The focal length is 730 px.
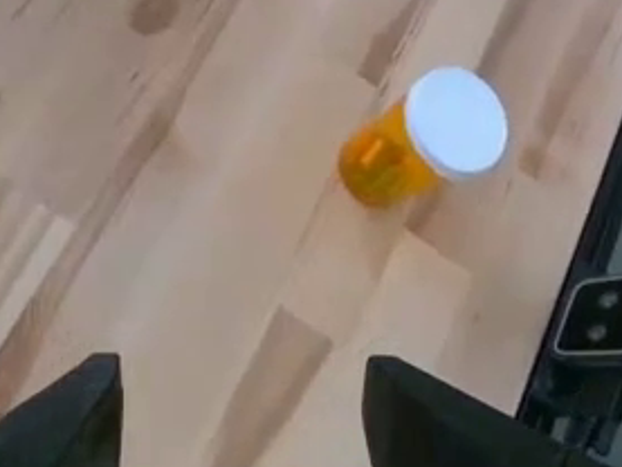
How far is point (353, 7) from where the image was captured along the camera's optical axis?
38.4cm

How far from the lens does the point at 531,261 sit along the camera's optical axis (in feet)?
1.308

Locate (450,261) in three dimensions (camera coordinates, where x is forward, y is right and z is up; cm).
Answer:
(37.6, 6.7, -1.4)

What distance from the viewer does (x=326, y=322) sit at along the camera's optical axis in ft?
1.109

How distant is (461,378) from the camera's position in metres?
0.364

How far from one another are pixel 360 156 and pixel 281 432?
13.0 centimetres

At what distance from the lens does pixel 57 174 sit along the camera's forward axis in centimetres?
29.5

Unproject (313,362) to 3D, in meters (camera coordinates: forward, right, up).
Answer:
(0.331, 0.000, -0.058)

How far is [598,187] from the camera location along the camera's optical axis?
1.420 feet

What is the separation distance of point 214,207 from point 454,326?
0.133m

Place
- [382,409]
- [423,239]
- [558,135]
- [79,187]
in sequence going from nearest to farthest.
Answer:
1. [382,409]
2. [79,187]
3. [423,239]
4. [558,135]

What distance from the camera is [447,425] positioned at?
0.272 feet

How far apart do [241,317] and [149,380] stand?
5.0 cm

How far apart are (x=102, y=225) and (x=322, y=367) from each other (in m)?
0.117

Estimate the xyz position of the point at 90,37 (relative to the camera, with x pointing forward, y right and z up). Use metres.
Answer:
(0.315, -0.098, 0.087)

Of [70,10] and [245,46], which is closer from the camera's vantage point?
[70,10]

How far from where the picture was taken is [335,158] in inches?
14.13

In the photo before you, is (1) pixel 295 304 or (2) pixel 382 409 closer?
(2) pixel 382 409

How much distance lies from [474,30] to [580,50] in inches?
2.87

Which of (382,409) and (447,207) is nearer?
(382,409)

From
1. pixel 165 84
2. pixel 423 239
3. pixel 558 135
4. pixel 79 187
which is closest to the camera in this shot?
pixel 79 187

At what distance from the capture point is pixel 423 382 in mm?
97

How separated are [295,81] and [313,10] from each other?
0.042 m
